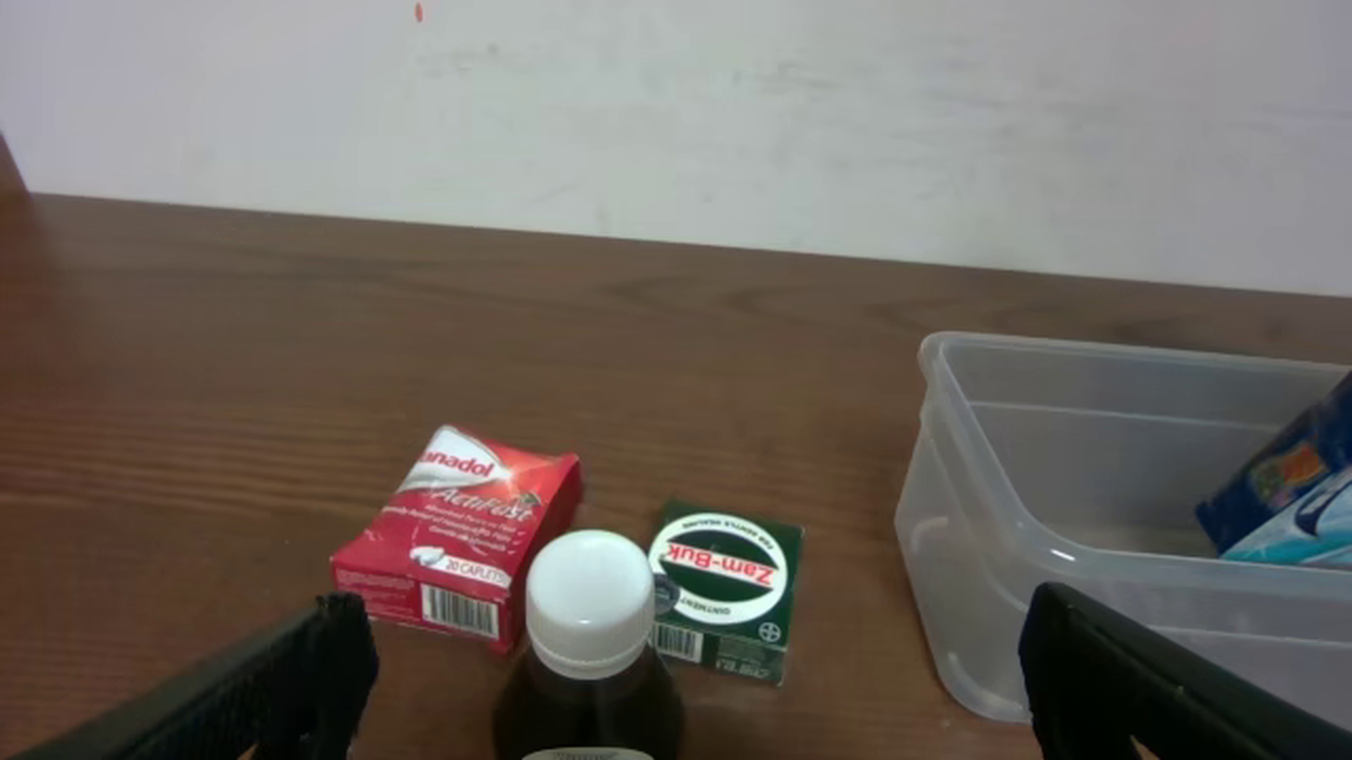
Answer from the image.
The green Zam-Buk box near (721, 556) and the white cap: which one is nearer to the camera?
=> the white cap
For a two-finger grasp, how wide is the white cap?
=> around 1.1 in
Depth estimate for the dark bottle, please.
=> around 6.5 in
